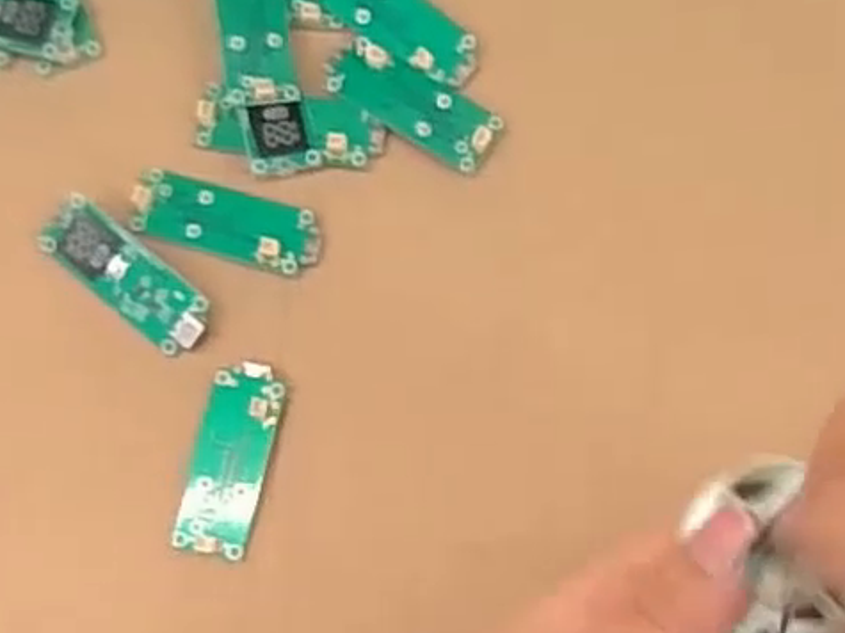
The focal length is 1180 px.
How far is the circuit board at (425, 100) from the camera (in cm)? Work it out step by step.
Edges: (333, 58), (492, 150)
True size ~ 5.1 cm
Size in the image = sqrt((492 - 333)**2 + (150 - 58)**2) = 184 px
Distance from the camera = focal length * true size / size in the image = 1180 * 5.1 / 184 = 32.7 cm
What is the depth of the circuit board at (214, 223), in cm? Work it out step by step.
Edges: (132, 198), (320, 250)
True size ~ 5.3 cm
Size in the image = sqrt((320 - 132)**2 + (250 - 198)**2) = 195 px
Distance from the camera = focal length * true size / size in the image = 1180 * 5.3 / 195 = 32.1 cm
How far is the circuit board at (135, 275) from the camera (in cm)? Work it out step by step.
Edges: (54, 213), (202, 341)
True size ~ 5.3 cm
Size in the image = sqrt((202 - 54)**2 + (341 - 213)**2) = 196 px
Distance from the camera = focal length * true size / size in the image = 1180 * 5.3 / 196 = 31.9 cm
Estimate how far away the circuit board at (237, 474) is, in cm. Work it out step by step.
Edges: (257, 362), (202, 556)
True size ~ 5.3 cm
Size in the image = sqrt((257 - 202)**2 + (556 - 362)**2) = 202 px
Distance from the camera = focal length * true size / size in the image = 1180 * 5.3 / 202 = 31.0 cm
